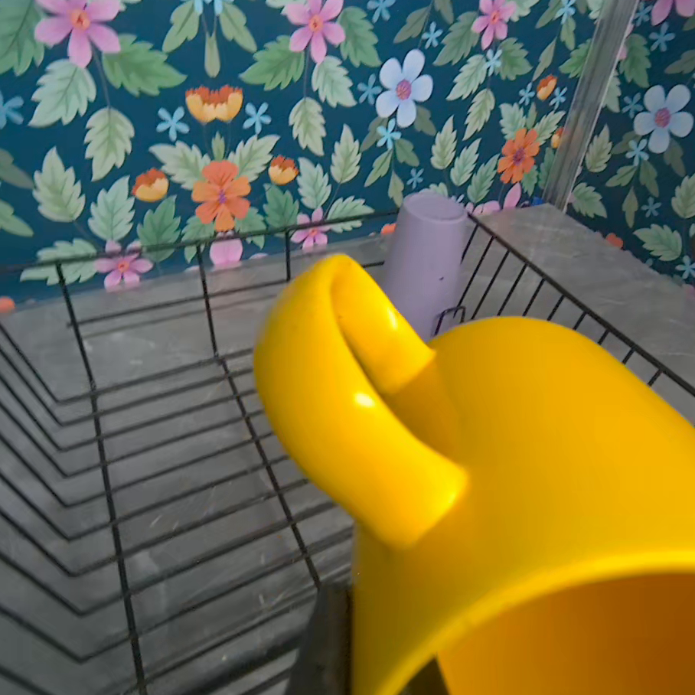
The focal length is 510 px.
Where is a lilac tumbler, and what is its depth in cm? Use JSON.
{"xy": [422, 266], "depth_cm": 45.9}
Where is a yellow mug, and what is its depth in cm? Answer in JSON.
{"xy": [591, 525], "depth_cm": 6.3}
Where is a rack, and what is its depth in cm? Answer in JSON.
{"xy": [151, 547], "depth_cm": 36.2}
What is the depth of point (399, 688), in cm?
6.2
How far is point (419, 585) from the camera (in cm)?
6.9
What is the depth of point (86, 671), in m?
0.30
